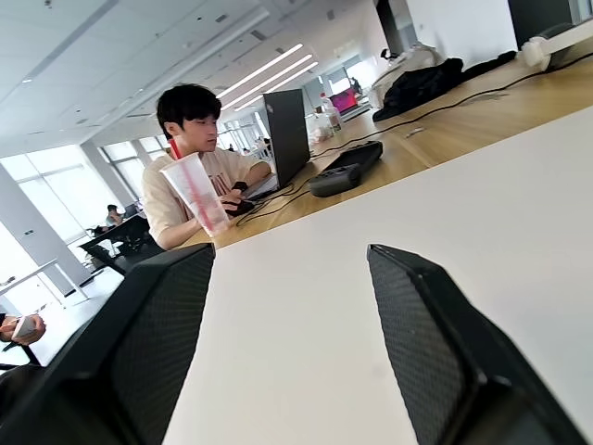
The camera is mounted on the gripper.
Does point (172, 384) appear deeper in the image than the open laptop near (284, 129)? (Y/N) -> N
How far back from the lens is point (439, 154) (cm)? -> roughly 43.5 cm
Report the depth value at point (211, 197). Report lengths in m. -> roughly 0.620 m
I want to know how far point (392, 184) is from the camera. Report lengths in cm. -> roughly 40.8 cm
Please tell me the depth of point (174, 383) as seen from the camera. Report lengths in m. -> roughly 0.070 m
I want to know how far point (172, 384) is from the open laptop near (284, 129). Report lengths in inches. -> roughly 31.6 in
